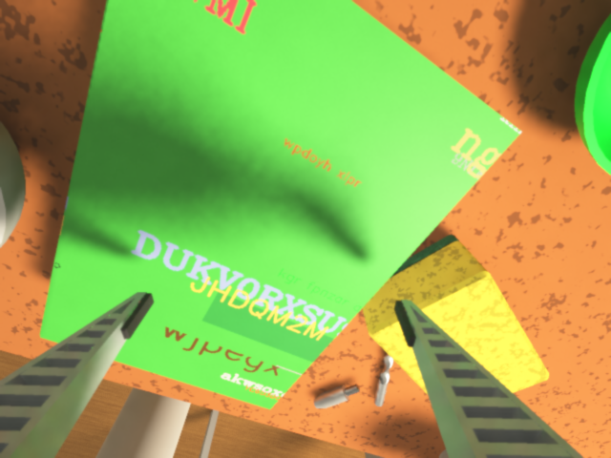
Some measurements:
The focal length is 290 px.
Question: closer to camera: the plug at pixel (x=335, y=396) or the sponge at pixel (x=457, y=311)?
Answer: The sponge

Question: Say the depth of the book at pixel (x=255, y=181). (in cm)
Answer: About 10.7 cm

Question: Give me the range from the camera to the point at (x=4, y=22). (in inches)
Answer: About 4.3 in

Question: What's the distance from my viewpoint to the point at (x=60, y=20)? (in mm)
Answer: About 110 mm

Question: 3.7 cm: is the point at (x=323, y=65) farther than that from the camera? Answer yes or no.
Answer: Yes

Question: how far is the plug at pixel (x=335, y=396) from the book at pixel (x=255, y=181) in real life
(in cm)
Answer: About 18.2 cm

